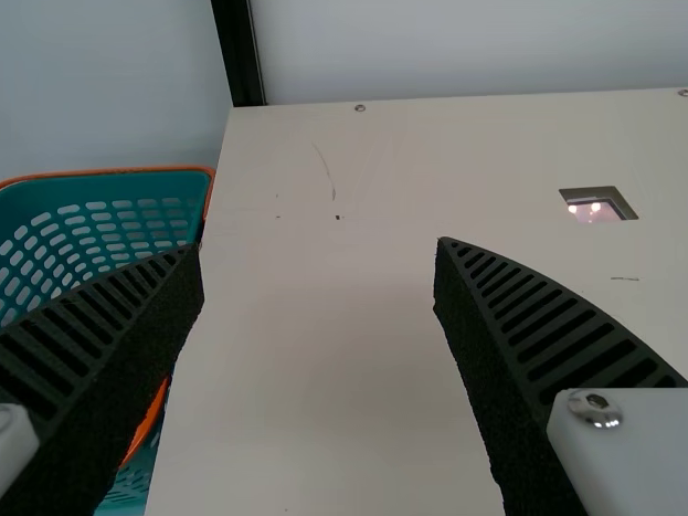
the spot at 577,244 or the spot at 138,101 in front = The spot at 577,244.
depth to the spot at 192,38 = 55 cm.
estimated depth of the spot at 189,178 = 56 cm.
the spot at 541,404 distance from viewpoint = 8 cm.
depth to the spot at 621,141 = 50 cm.
